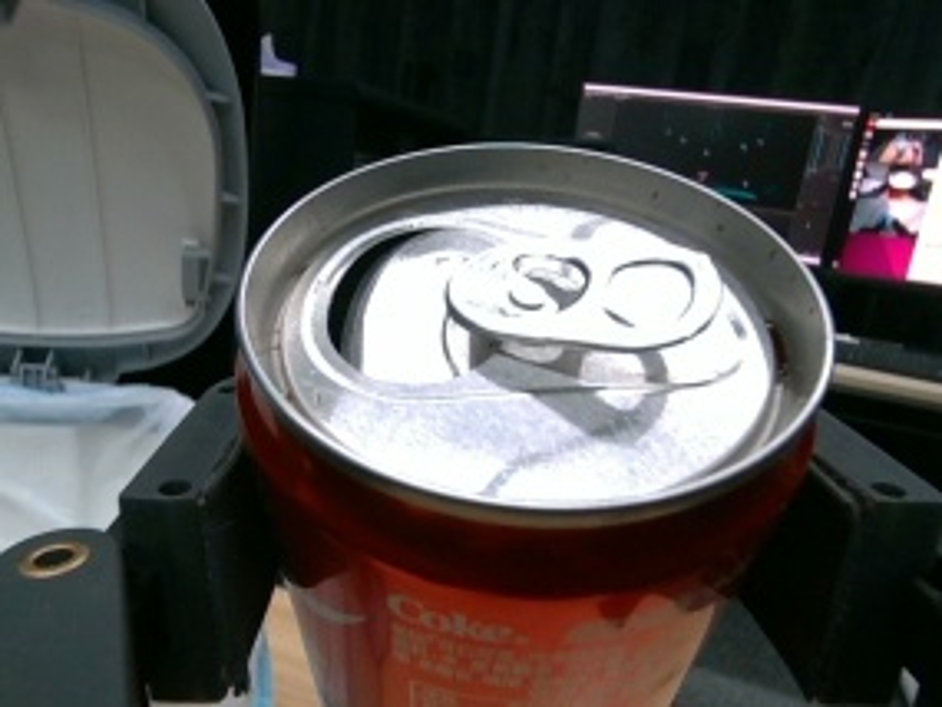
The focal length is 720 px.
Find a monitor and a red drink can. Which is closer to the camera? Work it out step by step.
Monitor: at (758, 147), depth ≈ 158.0 cm
Red drink can: at (537, 325), depth ≈ 7.8 cm
Compare the depths: 7.8 < 158.0
Closer to the camera: red drink can
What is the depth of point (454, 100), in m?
1.988
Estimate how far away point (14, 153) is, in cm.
29.1
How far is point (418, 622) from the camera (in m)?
0.070
